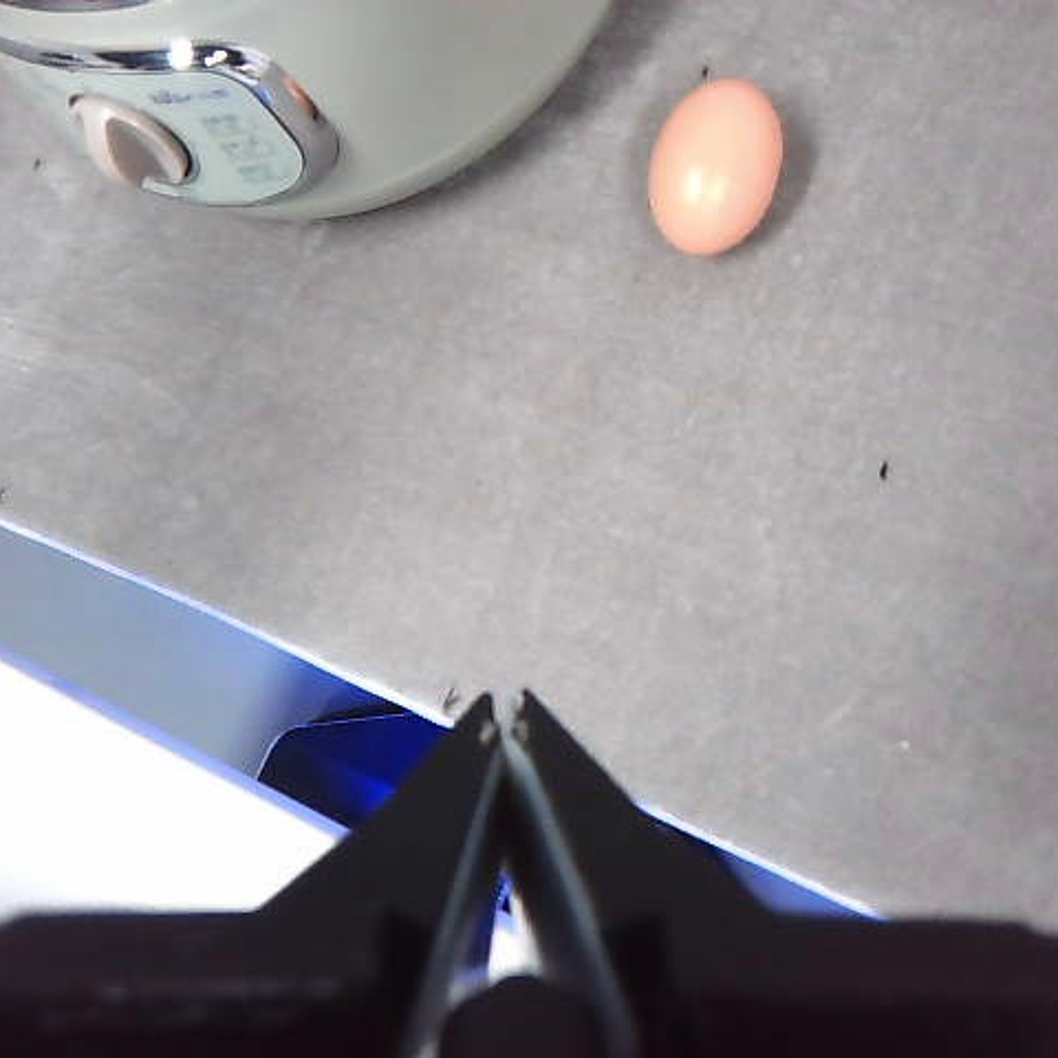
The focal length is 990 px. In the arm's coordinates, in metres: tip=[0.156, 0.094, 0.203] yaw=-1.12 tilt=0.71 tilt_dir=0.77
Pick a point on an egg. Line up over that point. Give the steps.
Egg: pixel (715, 166)
Spot straight below the gripper: (662, 783)
Offset right in the picture ≈ 0.029 m
Offset up in the picture ≈ 0.190 m
Picture right, in the arm's axes = (cos(yaw), sin(yaw)) = (cos(-1.12), sin(-1.12)) = (0.436, -0.900)
Picture up, in the arm's axes = (-sin(yaw), cos(yaw)) = (0.900, 0.436)
Move = offset right · picture right + offset up · picture up = 0.029 · (0.436, -0.900) + 0.190 · (0.900, 0.436) = (0.184, 0.057) m
New position = tip + move = (0.156, 0.094) + (0.184, 0.057) = (0.340, 0.151) m
Length of the move = √(0.184² + 0.057²) = 0.193 m
Lined up before moving (within 0.02 m)? 0.193 ≥ 0.02, so no
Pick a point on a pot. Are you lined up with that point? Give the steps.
Pot: pixel (316, 100)
Spot straight below the gripper: (662, 783)
Offset right in the picture ≈ -0.090 m
Offset up in the picture ≈ 0.202 m
Picture right, in the arm's axes = (cos(yaw), sin(yaw)) = (cos(-1.12), sin(-1.12)) = (0.436, -0.900)
Picture up, in the arm's axes = (-sin(yaw), cos(yaw)) = (0.900, 0.436)
Move = offset right · picture right + offset up · picture up = -0.090 · (0.436, -0.900) + 0.202 · (0.900, 0.436) = (0.143, 0.169) m
New position = tip + move = (0.156, 0.094) + (0.143, 0.169) = (0.299, 0.263) m
Length of the move = √(0.143² + 0.169²) = 0.221 m
Lined up (within 0.02 m)? 0.221 ≥ 0.02, so no
